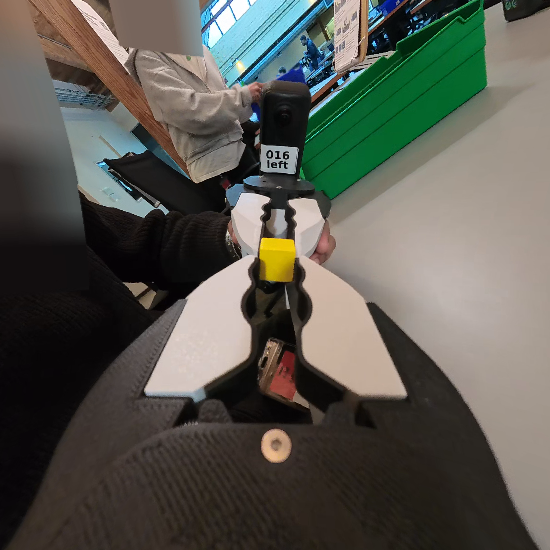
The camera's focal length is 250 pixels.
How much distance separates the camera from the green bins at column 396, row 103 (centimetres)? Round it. 35 cm.
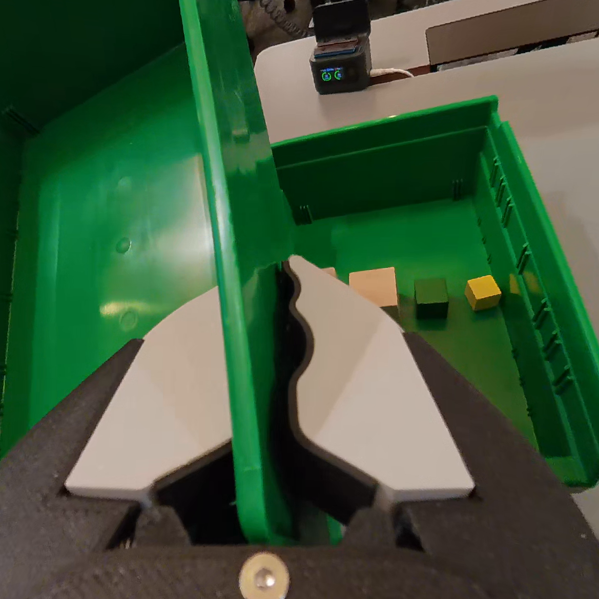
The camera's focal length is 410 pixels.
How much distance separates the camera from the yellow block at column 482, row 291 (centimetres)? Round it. 35 cm.
